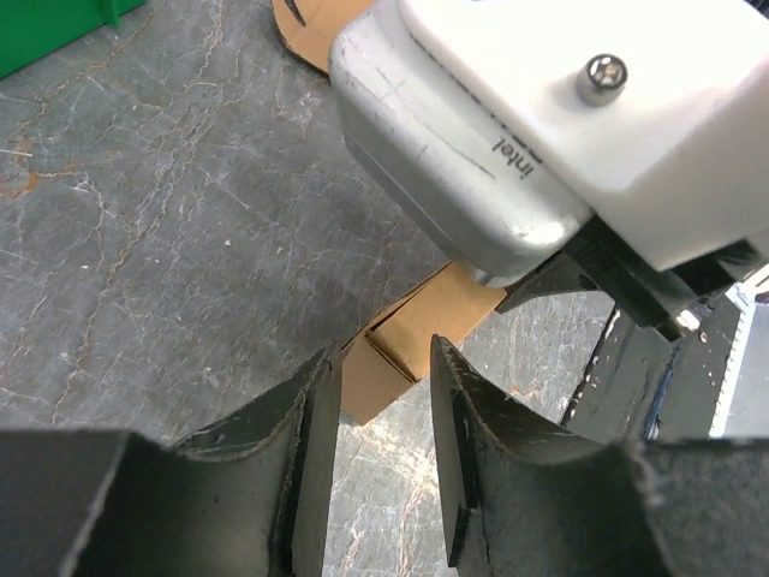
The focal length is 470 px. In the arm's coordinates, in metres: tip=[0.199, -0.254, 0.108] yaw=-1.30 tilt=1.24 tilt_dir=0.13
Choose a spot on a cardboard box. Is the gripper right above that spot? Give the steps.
Cardboard box: at (388, 355)
Spot straight below the gripper: (310, 390)
Error right in the image ≈ 0.009 m
Error up in the image ≈ 0.003 m
Image right, in the arm's axes = (cos(yaw), sin(yaw)) = (cos(-1.30), sin(-1.30)) = (0.267, -0.964)
Image up, in the arm's axes = (-sin(yaw), cos(yaw)) = (0.964, 0.267)
Move = error right · image right + error up · image up = 0.009 · (0.267, -0.964) + 0.003 · (0.964, 0.267) = (0.005, -0.008) m
Goal = tip + move = (0.199, -0.254) + (0.005, -0.008) = (0.204, -0.262) m
Length of the move = √(0.005² + (-0.008)²) = 0.009 m
Lined up (within 0.02 m)? 0.009 < 0.02, so yes
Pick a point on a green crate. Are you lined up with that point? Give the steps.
Green crate: at (36, 27)
Spot straight below the gripper: (310, 390)
Error right in the image ≈ -0.137 m
Error up in the image ≈ 0.144 m
Image right, in the arm's axes = (cos(yaw), sin(yaw)) = (cos(-1.30), sin(-1.30)) = (0.267, -0.964)
Image up, in the arm's axes = (-sin(yaw), cos(yaw)) = (0.964, 0.267)
Move = error right · image right + error up · image up = -0.137 · (0.267, -0.964) + 0.144 · (0.964, 0.267) = (0.102, 0.171) m
Goal = tip + move = (0.199, -0.254) + (0.102, 0.171) = (0.301, -0.083) m
Length of the move = √(0.102² + 0.171²) = 0.199 m
Lined up (within 0.02 m)? 0.199 ≥ 0.02, so no
